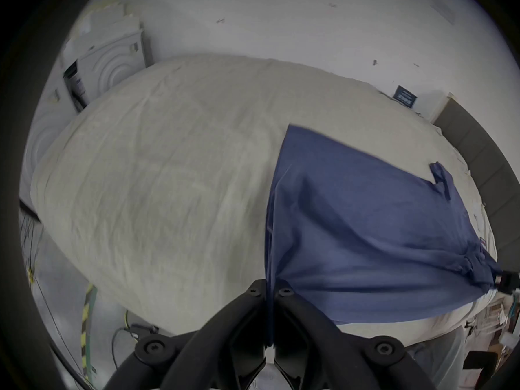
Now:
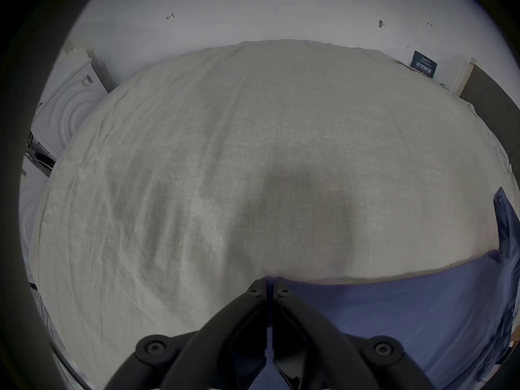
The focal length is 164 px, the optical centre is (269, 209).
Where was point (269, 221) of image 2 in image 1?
[296, 121]
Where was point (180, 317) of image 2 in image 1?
[254, 139]
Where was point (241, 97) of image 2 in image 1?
[281, 88]
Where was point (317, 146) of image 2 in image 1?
[315, 110]
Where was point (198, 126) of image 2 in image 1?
[261, 92]
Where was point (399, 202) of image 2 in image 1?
[349, 132]
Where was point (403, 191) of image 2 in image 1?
[351, 130]
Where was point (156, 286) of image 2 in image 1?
[242, 130]
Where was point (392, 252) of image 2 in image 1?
[344, 142]
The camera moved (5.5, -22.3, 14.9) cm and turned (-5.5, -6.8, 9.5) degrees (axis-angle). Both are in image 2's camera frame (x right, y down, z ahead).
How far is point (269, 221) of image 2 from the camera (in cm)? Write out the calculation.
Match in image 1: (296, 121)
Lens distortion: too large to triangulate
Estimated depth ≈ 12.5 cm
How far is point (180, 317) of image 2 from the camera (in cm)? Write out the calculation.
Match in image 1: (254, 139)
Lens distortion: too large to triangulate
Estimated depth ≈ 9.9 cm
